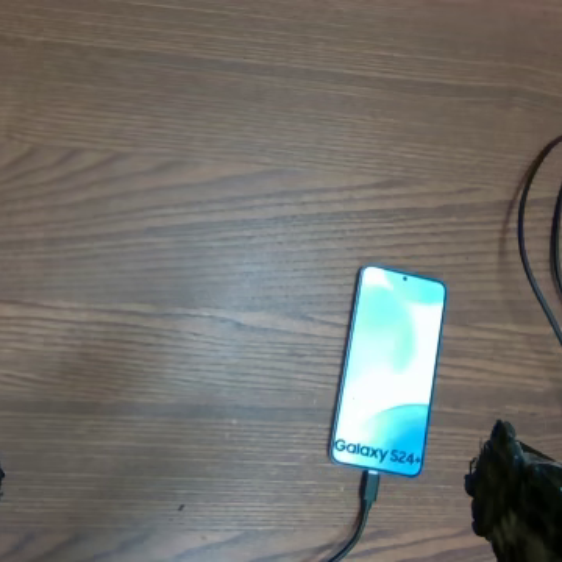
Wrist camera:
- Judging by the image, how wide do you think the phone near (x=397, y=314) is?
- Something like 7.4 cm.
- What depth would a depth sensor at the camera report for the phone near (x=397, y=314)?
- About 40.9 cm.
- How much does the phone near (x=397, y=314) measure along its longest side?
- Roughly 15.7 cm at its longest.
